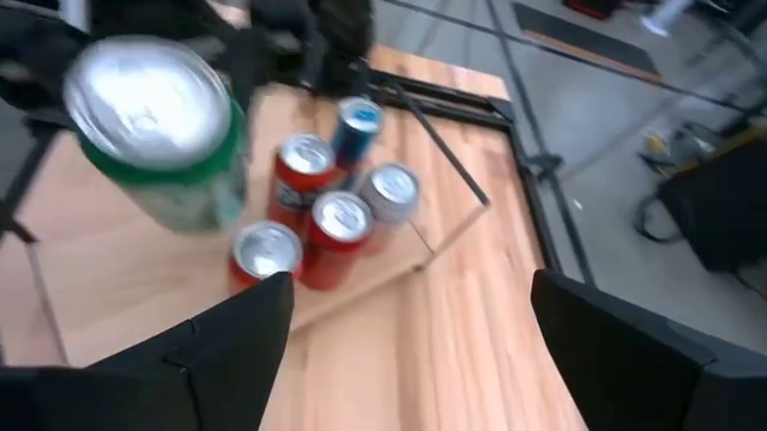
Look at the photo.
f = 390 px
In top-left-origin pixel coordinates, is the y of the green Sprite can at (158, 117) minus the y of the orange can at (339, 228) negative or positive?
Answer: Negative.
If the green Sprite can at (158, 117) got shoved away from the orange can at (339, 228), would it move to the right from the camera's view?
Answer: No.
If the gripper were directly over the green Sprite can at (158, 117) but should be over the orange can at (339, 228), which way should it shift to correct the error, left or right?
Answer: Right.
If the camera faces along -z, as in OpenGL, which would have the larger z coordinate, the green Sprite can at (158, 117) or the orange can at (339, 228)?
Answer: The green Sprite can.
If a cord tied at the lens exactly reached the green Sprite can at (158, 117), would it be too short for the orange can at (339, 228)?
Answer: Yes.
